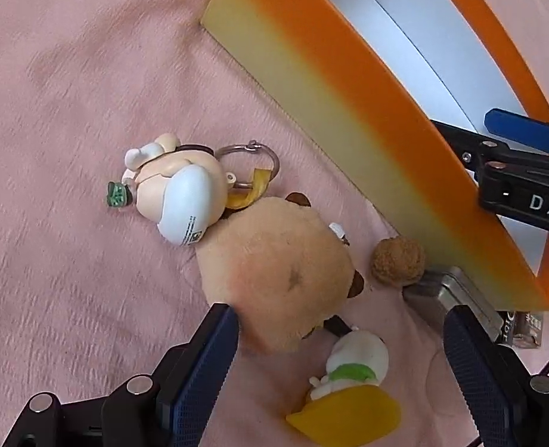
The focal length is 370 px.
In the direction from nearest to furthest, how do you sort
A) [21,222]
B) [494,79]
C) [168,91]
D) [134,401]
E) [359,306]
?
[134,401], [21,222], [168,91], [359,306], [494,79]

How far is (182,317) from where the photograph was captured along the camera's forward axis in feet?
0.43

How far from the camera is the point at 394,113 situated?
13.0 cm

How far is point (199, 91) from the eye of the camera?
0.484 ft

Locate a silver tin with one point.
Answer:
[451, 301]

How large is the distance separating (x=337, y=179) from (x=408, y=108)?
56 mm

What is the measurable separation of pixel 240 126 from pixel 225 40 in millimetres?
42

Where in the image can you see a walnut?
(397, 262)

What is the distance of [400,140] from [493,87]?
0.450 feet

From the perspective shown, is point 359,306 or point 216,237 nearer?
point 216,237

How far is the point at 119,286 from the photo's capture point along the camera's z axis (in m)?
0.12

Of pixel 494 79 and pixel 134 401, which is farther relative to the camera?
pixel 494 79

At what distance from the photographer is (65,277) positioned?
0.367ft

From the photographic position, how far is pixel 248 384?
137 millimetres

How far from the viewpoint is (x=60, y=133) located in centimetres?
11.8

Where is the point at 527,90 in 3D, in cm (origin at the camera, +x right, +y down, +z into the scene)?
(17.2, -9.4, 19.7)

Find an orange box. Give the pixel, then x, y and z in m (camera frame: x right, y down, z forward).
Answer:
[359,98], at (0.032, -0.049, 0.134)

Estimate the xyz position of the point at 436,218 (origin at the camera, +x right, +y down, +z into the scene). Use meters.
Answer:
(0.074, -0.002, 0.157)

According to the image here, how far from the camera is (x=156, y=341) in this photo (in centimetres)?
12.3

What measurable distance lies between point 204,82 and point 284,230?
78mm

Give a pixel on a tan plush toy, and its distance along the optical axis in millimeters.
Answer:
(281, 277), 116 millimeters
